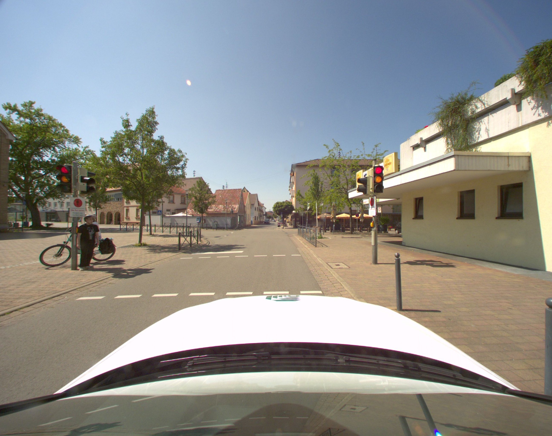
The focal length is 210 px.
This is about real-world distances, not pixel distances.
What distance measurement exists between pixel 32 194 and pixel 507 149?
43.2 metres

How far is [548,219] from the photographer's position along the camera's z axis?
517 cm

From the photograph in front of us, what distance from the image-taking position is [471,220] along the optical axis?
7173 mm

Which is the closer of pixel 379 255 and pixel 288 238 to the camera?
pixel 379 255

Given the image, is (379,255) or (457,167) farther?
(379,255)

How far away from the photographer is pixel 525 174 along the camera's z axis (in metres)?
5.67

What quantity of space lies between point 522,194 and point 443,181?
2.06 metres

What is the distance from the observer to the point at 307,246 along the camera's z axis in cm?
1109

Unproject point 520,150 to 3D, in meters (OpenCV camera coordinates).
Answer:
(6.73, -1.83, 5.77)

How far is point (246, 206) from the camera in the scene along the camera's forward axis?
46282mm

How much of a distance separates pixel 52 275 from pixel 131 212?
4319 centimetres

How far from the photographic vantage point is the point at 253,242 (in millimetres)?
14062

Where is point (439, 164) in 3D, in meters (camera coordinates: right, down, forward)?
(4.63, -1.50, 6.00)

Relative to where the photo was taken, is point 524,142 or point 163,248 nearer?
point 524,142

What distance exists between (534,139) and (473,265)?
363 cm

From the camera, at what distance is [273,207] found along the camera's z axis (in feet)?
127

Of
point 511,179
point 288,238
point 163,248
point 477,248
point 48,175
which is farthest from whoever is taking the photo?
point 48,175

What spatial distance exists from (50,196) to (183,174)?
28.3m

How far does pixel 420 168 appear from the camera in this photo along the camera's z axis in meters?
6.72

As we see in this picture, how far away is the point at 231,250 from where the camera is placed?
1045cm

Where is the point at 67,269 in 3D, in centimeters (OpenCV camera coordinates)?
(-653, 161, 634)

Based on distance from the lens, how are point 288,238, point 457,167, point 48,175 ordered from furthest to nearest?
point 48,175, point 288,238, point 457,167

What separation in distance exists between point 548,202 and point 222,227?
33069mm
